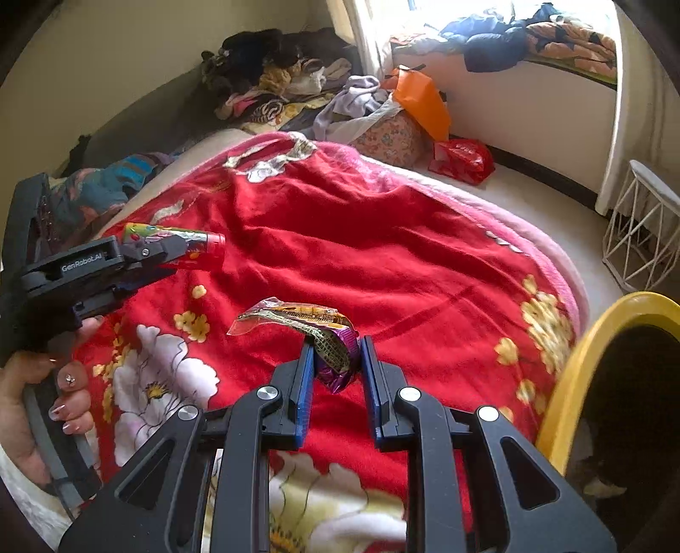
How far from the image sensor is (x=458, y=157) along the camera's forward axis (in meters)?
1.123

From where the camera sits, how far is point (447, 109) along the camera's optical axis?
48.01 inches

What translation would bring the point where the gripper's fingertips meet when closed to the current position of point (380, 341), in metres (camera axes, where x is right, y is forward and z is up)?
(0.026, 0.036, -0.004)

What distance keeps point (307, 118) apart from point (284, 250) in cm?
151.9

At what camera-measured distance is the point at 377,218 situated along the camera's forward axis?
0.802 ft

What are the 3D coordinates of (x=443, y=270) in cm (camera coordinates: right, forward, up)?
(8.2, 19.3, 0.6)

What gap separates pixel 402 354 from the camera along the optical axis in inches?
6.12

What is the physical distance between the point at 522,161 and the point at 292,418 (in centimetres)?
156.7

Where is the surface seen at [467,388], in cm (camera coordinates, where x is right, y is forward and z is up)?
(7.6, 12.9, -6.4)

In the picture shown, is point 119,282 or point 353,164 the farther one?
point 353,164

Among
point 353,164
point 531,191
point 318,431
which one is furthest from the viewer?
point 531,191

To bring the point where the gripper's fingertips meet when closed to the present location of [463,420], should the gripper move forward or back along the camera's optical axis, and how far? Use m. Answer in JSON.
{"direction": "back", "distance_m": 0.060}

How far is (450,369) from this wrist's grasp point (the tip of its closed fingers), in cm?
7.0

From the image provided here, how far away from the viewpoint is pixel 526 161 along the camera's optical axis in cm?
102.6

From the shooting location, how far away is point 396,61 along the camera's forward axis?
4.092 ft

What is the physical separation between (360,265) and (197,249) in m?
0.134

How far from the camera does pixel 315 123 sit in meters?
1.276

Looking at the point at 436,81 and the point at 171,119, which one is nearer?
the point at 436,81

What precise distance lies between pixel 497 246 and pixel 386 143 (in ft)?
4.012

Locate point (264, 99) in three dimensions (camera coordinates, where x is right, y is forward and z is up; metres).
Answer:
(-0.459, 1.300, 1.118)

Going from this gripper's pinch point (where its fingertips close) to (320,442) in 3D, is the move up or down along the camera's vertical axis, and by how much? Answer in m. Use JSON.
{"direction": "down", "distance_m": 0.057}

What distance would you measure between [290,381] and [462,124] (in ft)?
5.422

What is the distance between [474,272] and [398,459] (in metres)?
0.145

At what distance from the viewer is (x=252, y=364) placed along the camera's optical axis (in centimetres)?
17.8

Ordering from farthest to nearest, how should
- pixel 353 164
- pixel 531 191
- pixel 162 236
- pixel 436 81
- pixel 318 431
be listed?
pixel 436 81 → pixel 531 191 → pixel 353 164 → pixel 162 236 → pixel 318 431

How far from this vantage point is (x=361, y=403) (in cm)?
13.9

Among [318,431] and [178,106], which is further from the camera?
[178,106]
